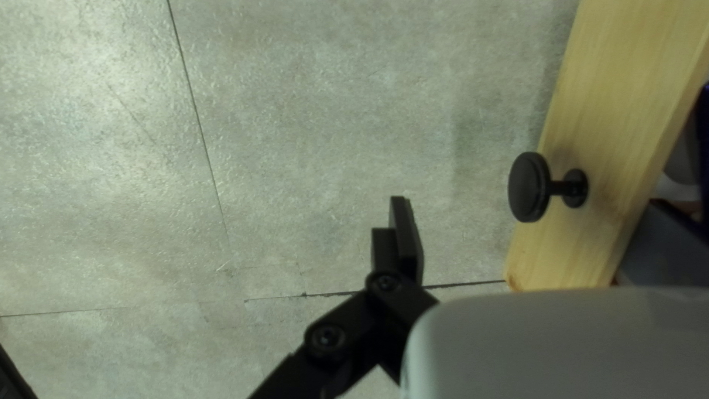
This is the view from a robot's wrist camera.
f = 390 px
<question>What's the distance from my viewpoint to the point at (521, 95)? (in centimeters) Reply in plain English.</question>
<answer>Around 20.3 centimetres.</answer>
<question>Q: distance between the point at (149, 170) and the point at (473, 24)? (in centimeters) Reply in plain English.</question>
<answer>Looks like 18.3 centimetres.</answer>
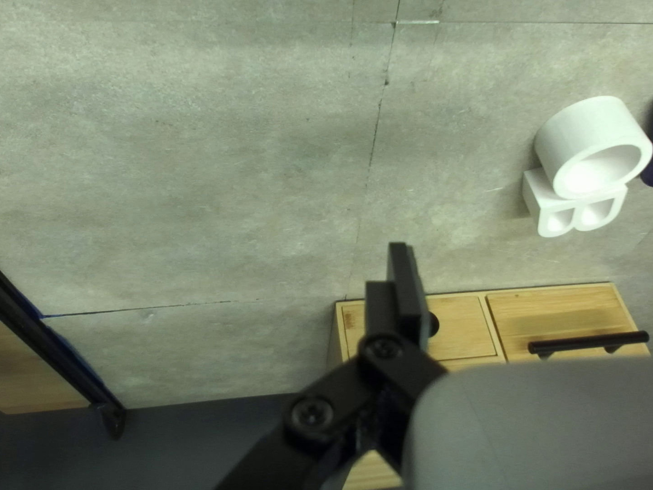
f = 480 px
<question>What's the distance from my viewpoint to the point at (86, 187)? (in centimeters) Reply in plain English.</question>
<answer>Around 35.0 centimetres.</answer>
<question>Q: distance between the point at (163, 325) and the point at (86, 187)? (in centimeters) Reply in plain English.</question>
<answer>Looks like 22.1 centimetres.</answer>
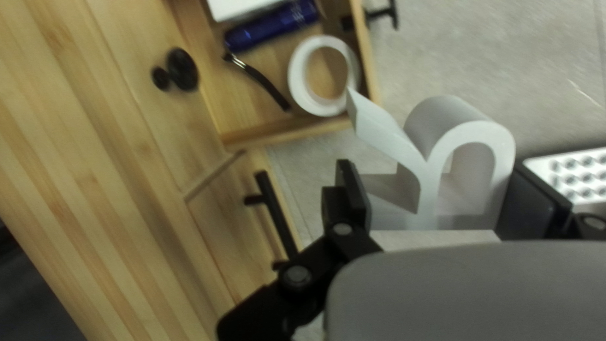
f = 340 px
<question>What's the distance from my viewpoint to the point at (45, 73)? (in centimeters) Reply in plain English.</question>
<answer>Around 22.9 centimetres.</answer>
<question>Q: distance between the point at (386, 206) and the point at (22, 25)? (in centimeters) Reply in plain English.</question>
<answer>Looks like 25.3 centimetres.</answer>
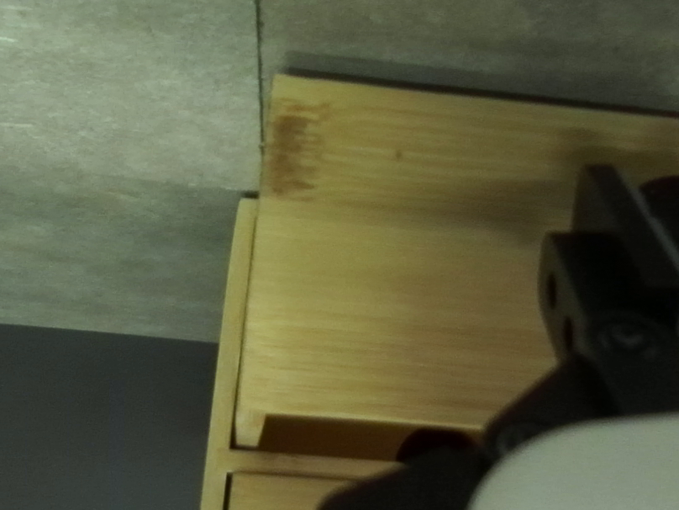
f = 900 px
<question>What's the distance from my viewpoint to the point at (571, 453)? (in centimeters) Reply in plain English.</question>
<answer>Around 8.0 centimetres.</answer>
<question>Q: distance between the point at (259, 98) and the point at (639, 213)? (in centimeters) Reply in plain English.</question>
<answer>Looks like 11.1 centimetres.</answer>
